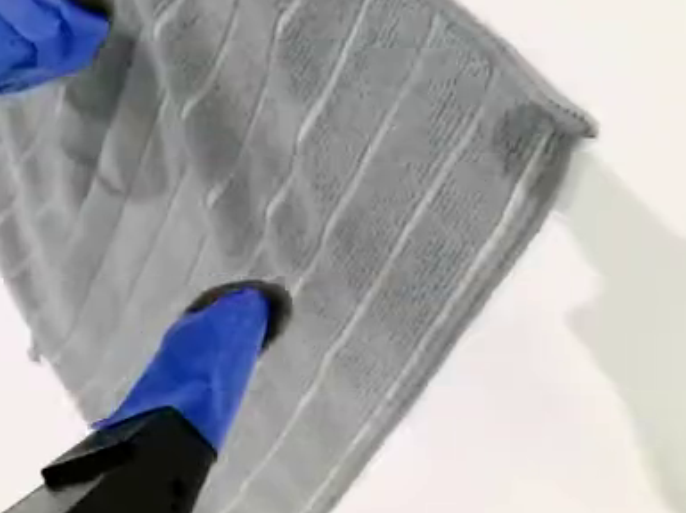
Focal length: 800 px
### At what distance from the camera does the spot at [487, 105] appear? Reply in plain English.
22.1 centimetres.

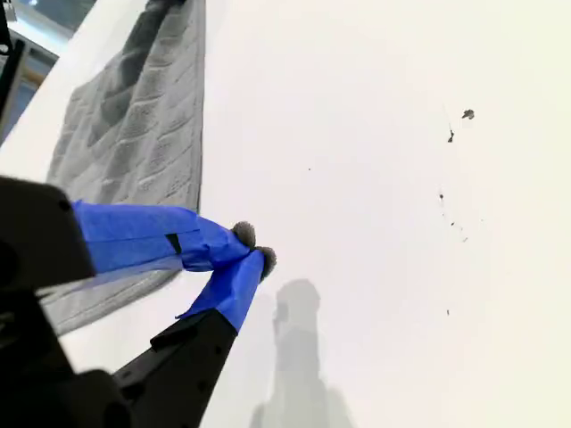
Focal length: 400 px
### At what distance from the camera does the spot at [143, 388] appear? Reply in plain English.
7.5 centimetres.

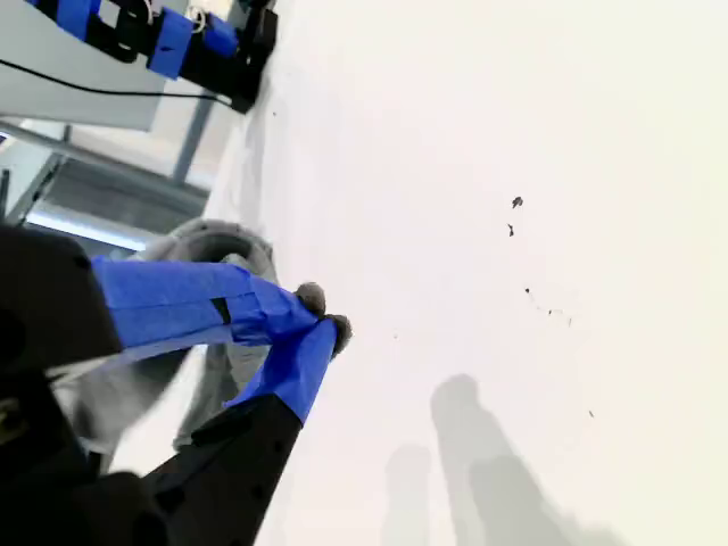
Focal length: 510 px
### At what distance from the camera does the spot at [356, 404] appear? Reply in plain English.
19.5 centimetres.

